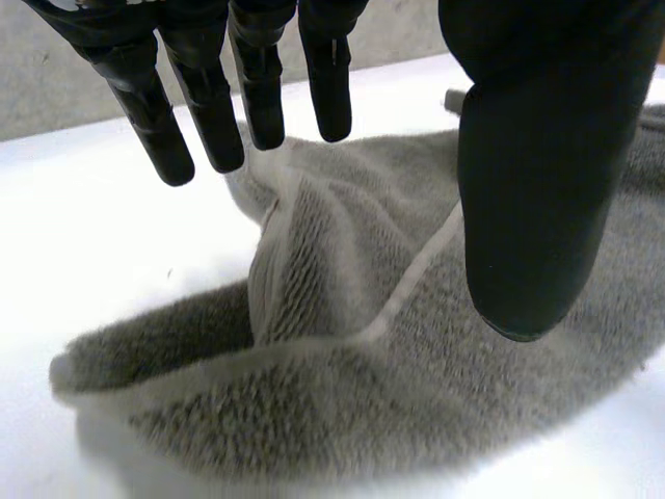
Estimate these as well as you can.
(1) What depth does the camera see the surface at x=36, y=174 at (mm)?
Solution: About 473 mm
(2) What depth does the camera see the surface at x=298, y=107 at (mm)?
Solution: About 645 mm
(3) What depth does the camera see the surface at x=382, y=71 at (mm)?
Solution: About 800 mm
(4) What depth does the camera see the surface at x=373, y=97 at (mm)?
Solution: About 652 mm
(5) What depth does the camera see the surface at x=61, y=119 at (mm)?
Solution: About 621 mm
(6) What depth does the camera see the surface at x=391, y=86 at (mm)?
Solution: About 694 mm
